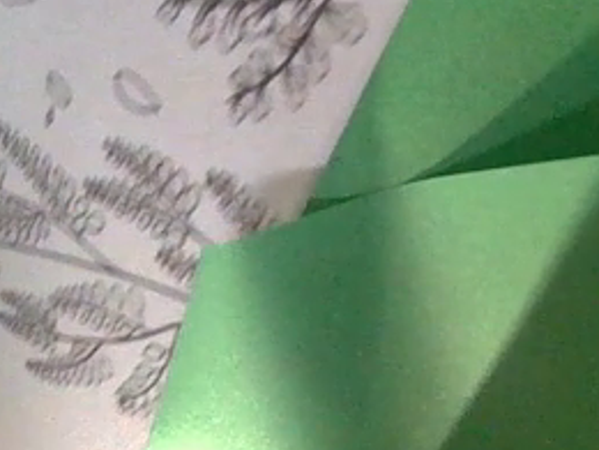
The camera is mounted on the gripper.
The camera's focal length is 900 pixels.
How far is pixel 316,315 from where the picture was taken in inches? Reply in plain English. -> Pixel 316,315 sits about 3.5 inches away.
Say the depth of pixel 351,428. Use inches. Reply in plain English. -> It's roughly 3.5 inches from the lens.
In three-dimensional space, how far apart are pixel 217,261 and pixel 316,315 in inches? Reply in plain English. -> That's roughly 0.6 inches.
Which one is more distant from the lens: pixel 286,51 or pixel 51,425? Reply in plain English. -> Pixel 51,425 is the more distant one.
Tell me the distance between the camera and pixel 217,261. Use inches. Reply in plain English. -> Close to 3.8 inches.
whats closer to the camera pixel 342,121 or pixel 153,421
Reply in plain English. -> Should be pixel 342,121.
Measure the straight-line distance from pixel 342,121 to pixel 351,428. Use inches. Reply in plain English. -> Approximately 1.2 inches.
